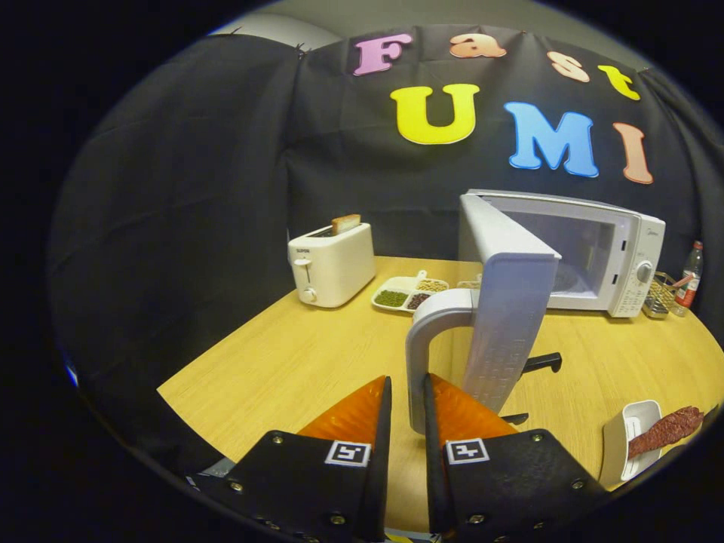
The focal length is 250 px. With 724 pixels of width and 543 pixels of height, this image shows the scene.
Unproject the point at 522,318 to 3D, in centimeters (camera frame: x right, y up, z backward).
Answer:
(6.9, -2.4, -9.0)

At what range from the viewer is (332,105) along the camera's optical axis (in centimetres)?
73.5

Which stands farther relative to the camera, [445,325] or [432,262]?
[432,262]

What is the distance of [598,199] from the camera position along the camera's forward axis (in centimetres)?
50.5

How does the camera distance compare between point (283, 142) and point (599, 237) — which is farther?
point (283, 142)

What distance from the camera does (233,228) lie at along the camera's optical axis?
2.411 feet

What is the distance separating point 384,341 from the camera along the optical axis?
0.395 meters

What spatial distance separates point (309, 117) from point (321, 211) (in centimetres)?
45.4

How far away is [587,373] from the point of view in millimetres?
199

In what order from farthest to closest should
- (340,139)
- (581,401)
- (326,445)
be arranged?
(340,139)
(581,401)
(326,445)

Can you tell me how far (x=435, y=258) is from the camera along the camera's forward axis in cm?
83.1

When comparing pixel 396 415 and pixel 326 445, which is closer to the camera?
pixel 326 445

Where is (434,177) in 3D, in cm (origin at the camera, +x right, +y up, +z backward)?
(22.7, 36.0, -73.6)

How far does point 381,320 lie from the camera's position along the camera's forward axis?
1.501 ft

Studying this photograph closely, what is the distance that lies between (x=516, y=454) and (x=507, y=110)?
935 millimetres

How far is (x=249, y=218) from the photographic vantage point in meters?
0.779

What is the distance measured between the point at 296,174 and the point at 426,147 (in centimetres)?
49.3

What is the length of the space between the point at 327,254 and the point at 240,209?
19.25 inches

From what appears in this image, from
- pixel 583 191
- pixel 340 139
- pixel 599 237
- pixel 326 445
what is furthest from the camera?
pixel 340 139

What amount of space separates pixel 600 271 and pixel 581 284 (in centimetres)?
6.5

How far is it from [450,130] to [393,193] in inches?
12.75

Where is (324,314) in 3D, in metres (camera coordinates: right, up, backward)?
(-0.081, -0.103, -0.512)

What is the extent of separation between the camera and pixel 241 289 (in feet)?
2.597
